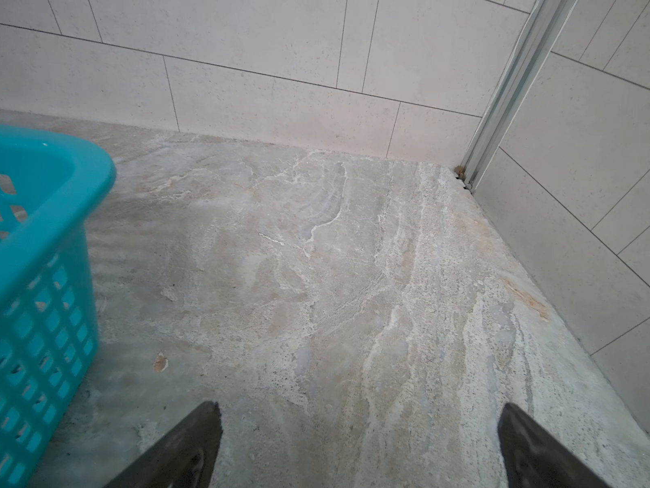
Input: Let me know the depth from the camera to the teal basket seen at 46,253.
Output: 8.5 centimeters
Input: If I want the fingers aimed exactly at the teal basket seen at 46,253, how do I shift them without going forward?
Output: 9.6 centimeters left, then 5.1 centimeters up
